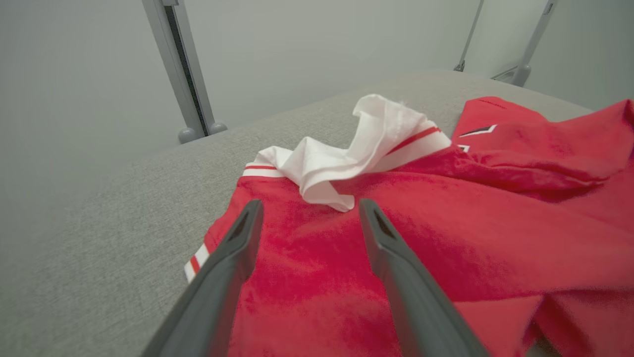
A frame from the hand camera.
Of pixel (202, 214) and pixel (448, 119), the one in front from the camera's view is pixel (202, 214).
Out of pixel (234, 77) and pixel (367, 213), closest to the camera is pixel (367, 213).
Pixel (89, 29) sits 358mm from the camera.
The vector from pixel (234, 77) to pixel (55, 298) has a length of 505mm.
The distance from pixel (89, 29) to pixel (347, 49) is 553mm.
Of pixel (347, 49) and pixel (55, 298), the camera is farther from pixel (347, 49).
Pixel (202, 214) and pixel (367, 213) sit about 131mm from each other.
